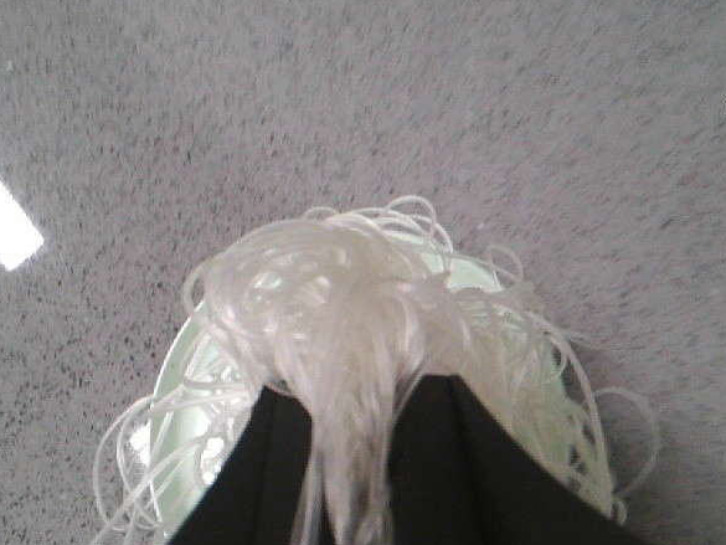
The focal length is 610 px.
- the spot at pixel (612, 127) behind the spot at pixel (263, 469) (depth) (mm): 253
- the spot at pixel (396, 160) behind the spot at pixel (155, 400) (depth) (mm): 58
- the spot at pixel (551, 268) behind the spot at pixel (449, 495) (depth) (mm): 225
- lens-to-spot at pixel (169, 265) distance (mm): 322
